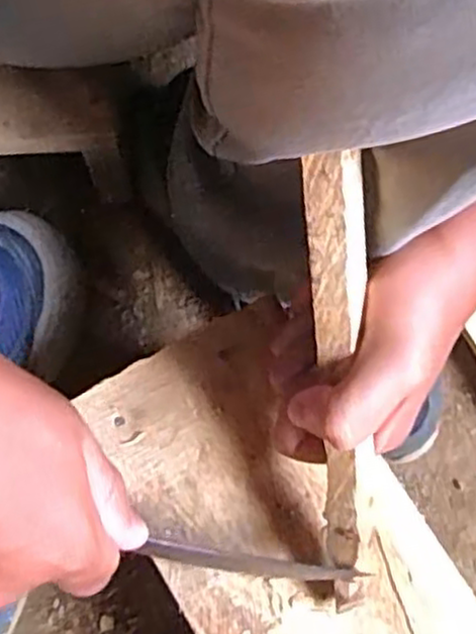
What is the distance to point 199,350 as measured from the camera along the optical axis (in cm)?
37.3

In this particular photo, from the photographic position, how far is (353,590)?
314 mm

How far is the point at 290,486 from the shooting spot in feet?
1.150

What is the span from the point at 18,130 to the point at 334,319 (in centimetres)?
26.1

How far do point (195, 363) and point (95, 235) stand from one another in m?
0.199

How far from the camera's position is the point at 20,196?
0.543m

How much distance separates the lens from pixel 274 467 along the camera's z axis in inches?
13.93

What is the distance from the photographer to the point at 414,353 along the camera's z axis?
0.894ft

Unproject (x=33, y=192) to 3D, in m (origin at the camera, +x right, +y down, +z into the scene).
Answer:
(-0.146, -0.089, 0.538)

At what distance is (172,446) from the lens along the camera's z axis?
0.357m

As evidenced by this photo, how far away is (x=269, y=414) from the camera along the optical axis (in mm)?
362

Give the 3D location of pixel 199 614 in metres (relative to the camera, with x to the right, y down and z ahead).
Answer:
(-0.017, 0.132, 0.333)

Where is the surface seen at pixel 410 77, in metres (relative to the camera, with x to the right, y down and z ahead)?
(0.037, -0.052, 0.159)

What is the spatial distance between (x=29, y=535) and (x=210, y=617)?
131 mm

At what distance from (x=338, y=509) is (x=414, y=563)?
6.5 centimetres

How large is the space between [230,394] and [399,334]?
11.5 cm

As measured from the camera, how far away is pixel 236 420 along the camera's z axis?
36.0 centimetres
